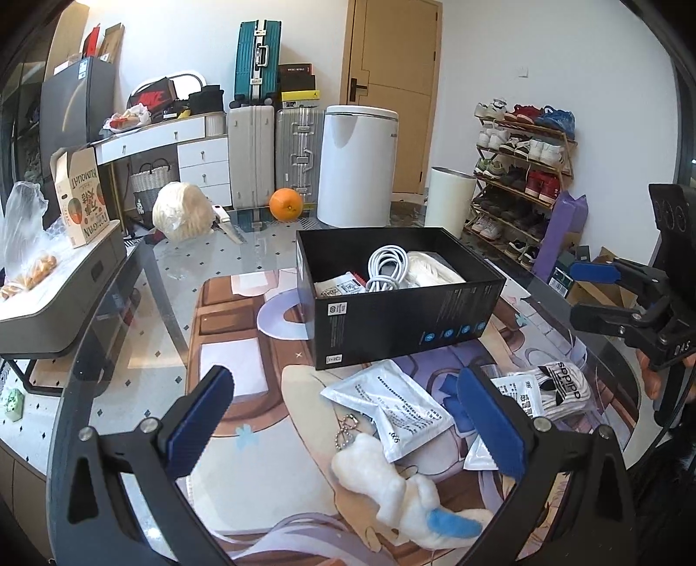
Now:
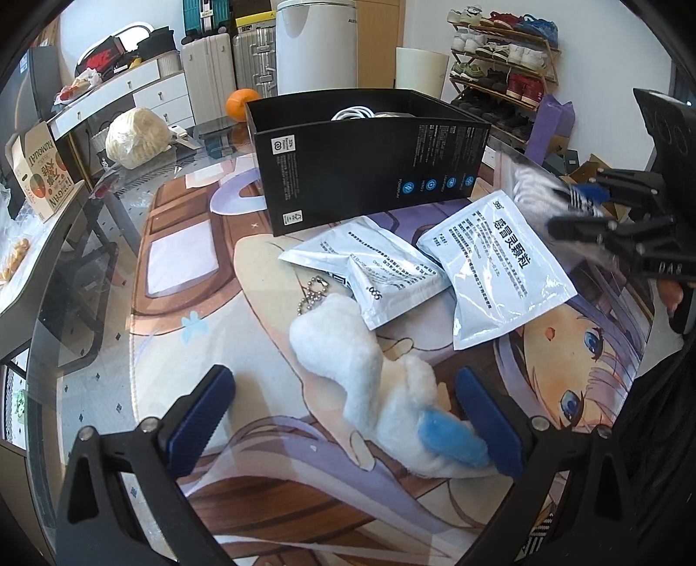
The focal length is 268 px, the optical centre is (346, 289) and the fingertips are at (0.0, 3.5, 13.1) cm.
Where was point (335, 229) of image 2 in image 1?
[367, 373]
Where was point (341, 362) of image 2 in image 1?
[374, 485]
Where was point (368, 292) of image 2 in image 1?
[390, 436]
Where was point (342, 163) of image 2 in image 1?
[379, 323]
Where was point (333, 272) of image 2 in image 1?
[364, 412]
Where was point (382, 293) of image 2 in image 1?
[400, 437]
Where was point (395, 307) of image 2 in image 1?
[408, 447]
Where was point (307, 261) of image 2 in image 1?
[344, 402]
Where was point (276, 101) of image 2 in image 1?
[324, 234]
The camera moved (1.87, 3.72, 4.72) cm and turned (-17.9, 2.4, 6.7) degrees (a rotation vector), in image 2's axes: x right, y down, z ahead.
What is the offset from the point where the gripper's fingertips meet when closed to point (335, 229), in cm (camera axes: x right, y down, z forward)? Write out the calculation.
Same point in image 1: (367, 373)
Lens distortion: too large to triangulate
Depth ≈ 16.7 cm
Right of the camera = (x - centre x) × depth / focal length = (335 - 346) × 16.7 / 268 = -0.7 cm
Down from the camera = (y - centre y) × depth / focal length = (229 - 289) × 16.7 / 268 = -3.7 cm
Offset = (right, down, depth) - fingertips = (-0.7, -3.7, 16.7) - (0.0, 3.5, 13.1) = (-0.7, -7.2, 3.6) cm
Would the fingertips close on that exact spot? no
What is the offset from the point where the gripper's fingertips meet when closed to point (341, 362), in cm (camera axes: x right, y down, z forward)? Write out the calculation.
Same point in image 1: (374, 485)
Lens distortion: too large to triangulate
Depth ≈ 10.0 cm
Right of the camera = (x - centre x) × depth / focal length = (341 - 346) × 10.0 / 268 = -0.2 cm
Down from the camera = (y - centre y) × depth / focal length = (362 - 289) × 10.0 / 268 = 2.7 cm
Offset = (right, down, depth) - fingertips = (-0.2, 2.7, 10.0) - (0.0, 3.5, 13.1) = (-0.2, -0.8, -3.1) cm
Would the fingertips close on that exact spot? maybe
